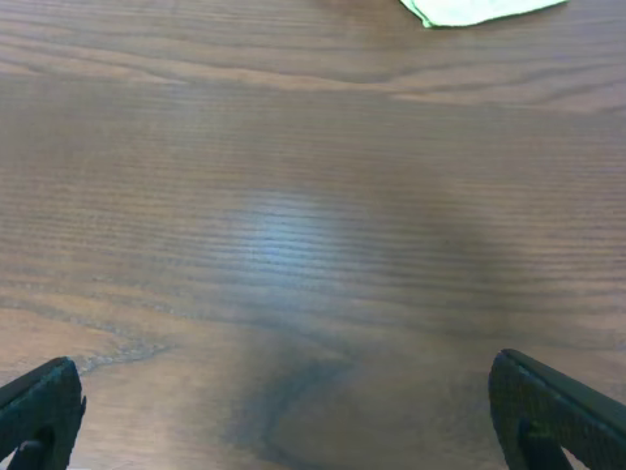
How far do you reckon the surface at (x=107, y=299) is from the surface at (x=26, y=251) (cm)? 5.5 cm.
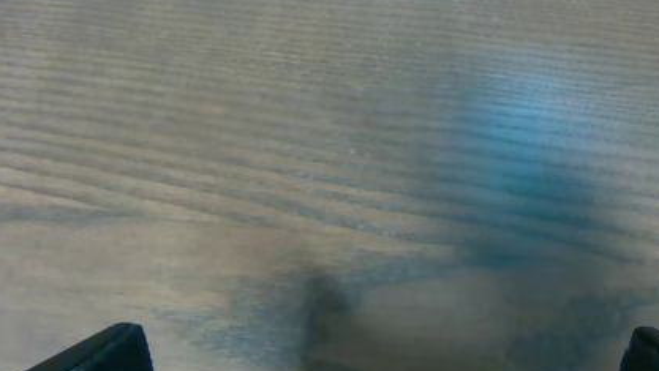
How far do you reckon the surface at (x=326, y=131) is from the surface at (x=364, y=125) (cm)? 1.6 cm.
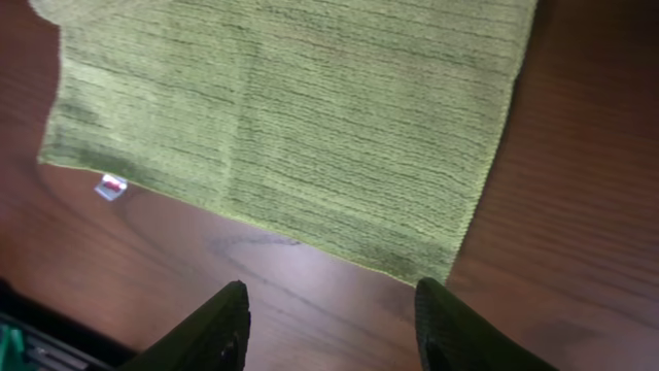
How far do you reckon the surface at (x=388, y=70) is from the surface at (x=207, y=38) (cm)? 11.6 cm.
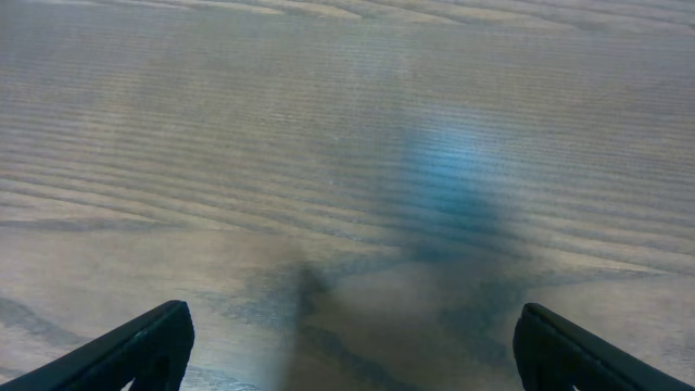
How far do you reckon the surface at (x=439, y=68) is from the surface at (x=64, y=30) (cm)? 28.9 cm.
